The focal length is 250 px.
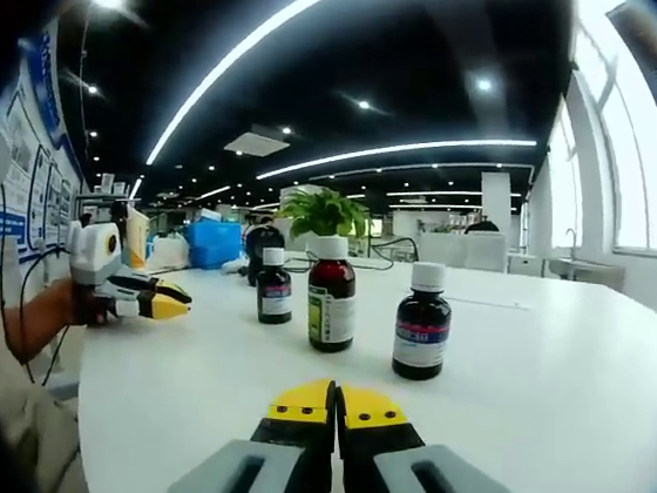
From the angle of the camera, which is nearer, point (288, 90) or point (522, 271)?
point (522, 271)

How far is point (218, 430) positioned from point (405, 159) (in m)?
5.252

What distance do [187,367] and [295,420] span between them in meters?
0.170

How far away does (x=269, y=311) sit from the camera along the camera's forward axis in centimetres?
30.9

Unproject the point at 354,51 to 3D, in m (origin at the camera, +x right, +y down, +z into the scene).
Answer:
(0.238, -2.140, 2.069)

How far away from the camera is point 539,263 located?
6.447ft

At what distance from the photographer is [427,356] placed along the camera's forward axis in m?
0.176

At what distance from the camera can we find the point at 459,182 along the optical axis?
5053 mm

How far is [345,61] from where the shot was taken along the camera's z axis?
2.257 meters

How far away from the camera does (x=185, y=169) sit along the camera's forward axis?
5241 mm

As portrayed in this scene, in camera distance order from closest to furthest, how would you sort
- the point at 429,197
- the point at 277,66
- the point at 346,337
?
the point at 346,337
the point at 277,66
the point at 429,197

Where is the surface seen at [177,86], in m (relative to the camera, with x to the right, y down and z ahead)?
(-2.077, -2.208, 2.379)

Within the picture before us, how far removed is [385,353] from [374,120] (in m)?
3.893

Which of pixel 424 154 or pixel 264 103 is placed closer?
pixel 264 103

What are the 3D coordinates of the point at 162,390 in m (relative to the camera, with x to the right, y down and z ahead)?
(-0.135, 0.109, 0.139)

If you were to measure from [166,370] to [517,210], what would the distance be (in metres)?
6.653

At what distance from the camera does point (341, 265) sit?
0.240 m

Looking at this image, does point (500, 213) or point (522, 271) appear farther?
point (500, 213)

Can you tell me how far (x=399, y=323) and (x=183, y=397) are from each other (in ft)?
0.611

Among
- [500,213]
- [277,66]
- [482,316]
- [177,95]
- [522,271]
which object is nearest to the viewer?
[482,316]

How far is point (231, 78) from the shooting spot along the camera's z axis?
8.164 ft

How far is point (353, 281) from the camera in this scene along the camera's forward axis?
0.795 ft

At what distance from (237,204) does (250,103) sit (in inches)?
122.32
